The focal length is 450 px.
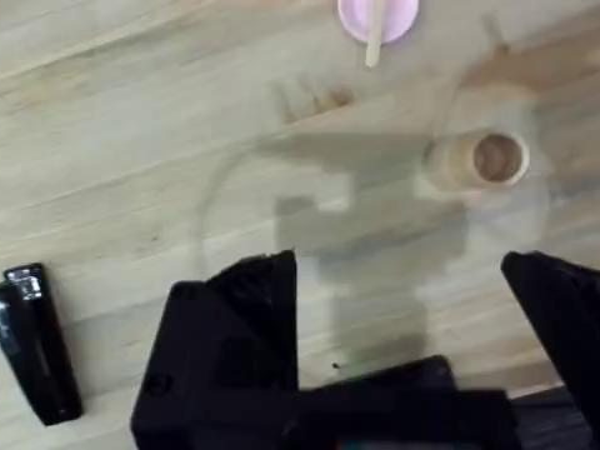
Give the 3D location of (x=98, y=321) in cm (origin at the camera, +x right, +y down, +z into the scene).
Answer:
(-22.6, 10.8, 50.7)

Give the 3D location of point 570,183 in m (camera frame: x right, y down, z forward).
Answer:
(0.279, -0.043, 0.471)

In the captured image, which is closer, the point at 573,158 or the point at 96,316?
the point at 573,158

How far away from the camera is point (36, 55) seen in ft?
1.578

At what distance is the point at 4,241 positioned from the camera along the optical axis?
0.502 meters

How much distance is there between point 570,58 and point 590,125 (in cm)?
7.1

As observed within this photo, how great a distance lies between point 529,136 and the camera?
46.9 centimetres

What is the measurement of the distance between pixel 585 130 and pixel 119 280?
516mm

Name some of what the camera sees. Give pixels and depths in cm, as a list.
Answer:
- plate [398, 18]: 45.7 cm

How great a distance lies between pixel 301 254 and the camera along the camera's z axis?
0.490 metres

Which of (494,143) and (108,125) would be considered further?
(108,125)

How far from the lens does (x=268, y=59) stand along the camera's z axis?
0.472m

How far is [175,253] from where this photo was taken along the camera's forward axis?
496 mm

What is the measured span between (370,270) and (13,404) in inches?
17.22

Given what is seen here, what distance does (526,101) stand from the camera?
1.527 ft

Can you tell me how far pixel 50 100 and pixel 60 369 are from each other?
290mm

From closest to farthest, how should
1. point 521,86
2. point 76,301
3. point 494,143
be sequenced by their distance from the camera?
point 494,143 → point 521,86 → point 76,301

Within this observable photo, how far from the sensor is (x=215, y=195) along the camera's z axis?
0.488 metres
